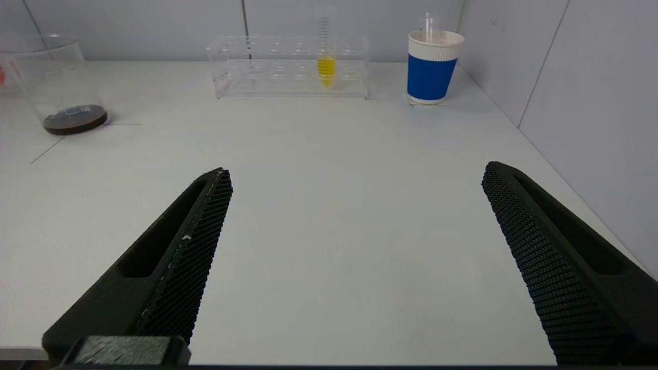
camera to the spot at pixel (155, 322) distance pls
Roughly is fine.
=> 3 in
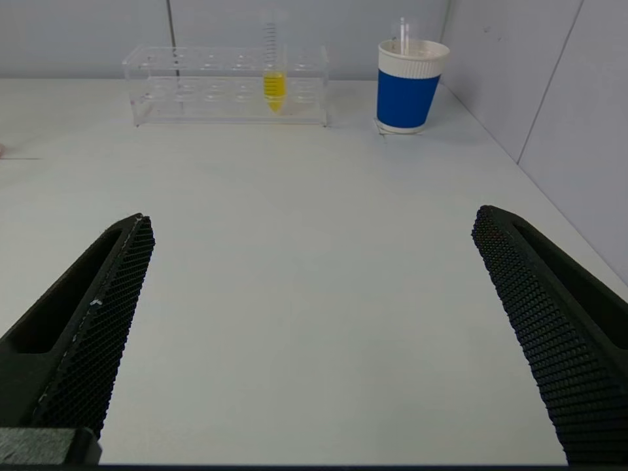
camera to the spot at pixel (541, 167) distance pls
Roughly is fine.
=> 17 in
